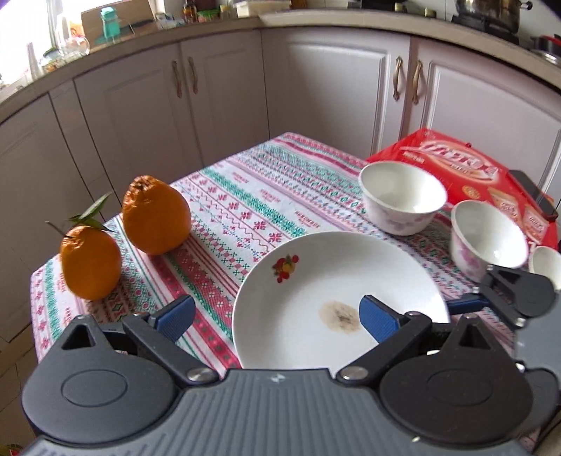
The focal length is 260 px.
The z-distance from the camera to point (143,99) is 71 centimetres.
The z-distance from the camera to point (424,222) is 26 centimetres.
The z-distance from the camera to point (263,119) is 114 centimetres.
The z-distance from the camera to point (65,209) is 67 centimetres.
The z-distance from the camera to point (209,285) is 26 centimetres.
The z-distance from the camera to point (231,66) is 87 centimetres.
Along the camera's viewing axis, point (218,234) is 31 centimetres out.
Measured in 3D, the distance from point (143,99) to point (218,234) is 72 centimetres.
